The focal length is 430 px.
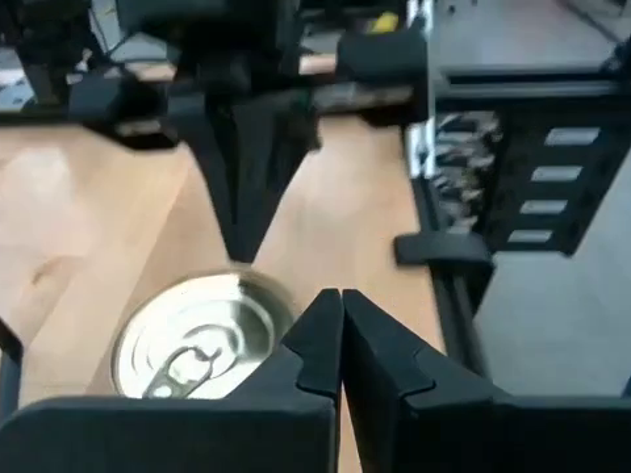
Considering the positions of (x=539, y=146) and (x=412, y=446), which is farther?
(x=539, y=146)

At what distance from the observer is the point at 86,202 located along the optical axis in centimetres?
35.4

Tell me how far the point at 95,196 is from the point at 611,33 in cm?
355.0

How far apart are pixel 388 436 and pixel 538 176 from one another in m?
0.490

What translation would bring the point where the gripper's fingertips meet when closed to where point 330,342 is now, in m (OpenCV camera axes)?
(-0.003, -0.001, -0.034)

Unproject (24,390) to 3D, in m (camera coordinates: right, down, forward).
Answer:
(-0.159, 0.084, 0.222)

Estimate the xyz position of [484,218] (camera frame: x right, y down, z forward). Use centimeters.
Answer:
(20.7, -2.2, 53.2)

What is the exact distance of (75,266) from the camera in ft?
0.973

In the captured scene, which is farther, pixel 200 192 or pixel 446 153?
pixel 446 153

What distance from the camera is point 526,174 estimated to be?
1.587 feet

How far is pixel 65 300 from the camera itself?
27.2 cm

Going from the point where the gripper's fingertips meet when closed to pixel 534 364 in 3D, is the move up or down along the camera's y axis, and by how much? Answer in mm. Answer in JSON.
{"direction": "down", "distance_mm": 311}

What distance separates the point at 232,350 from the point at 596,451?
17.1 centimetres

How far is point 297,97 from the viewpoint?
0.202 m

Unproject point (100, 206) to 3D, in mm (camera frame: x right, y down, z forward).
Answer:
(-182, -25, 350)

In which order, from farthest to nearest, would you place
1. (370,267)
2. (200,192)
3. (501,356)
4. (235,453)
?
(501,356) > (200,192) > (370,267) > (235,453)

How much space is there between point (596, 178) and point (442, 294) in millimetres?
326

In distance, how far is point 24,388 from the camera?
0.224m

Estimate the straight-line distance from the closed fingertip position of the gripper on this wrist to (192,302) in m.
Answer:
0.121

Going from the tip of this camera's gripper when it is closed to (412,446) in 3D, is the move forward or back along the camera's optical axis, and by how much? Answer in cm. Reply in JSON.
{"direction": "back", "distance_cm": 5.3}

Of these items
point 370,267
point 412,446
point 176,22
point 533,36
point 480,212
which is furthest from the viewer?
point 533,36

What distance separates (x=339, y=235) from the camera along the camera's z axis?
316 millimetres

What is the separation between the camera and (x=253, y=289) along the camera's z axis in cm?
21.5

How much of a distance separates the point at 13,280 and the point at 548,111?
49.8 centimetres

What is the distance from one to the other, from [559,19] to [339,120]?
3.525m

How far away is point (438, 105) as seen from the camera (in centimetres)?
44.4

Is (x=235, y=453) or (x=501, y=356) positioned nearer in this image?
(x=235, y=453)
